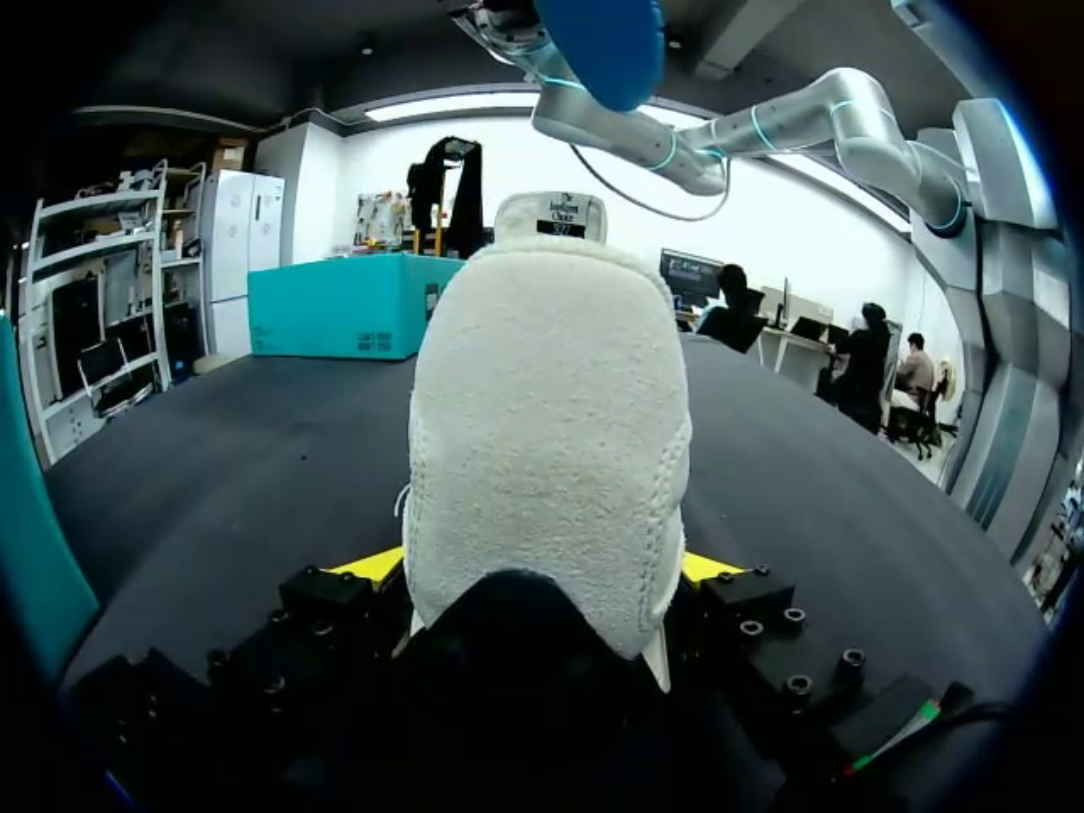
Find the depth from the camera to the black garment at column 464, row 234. 212.6 cm
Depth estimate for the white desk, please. 297.8 cm
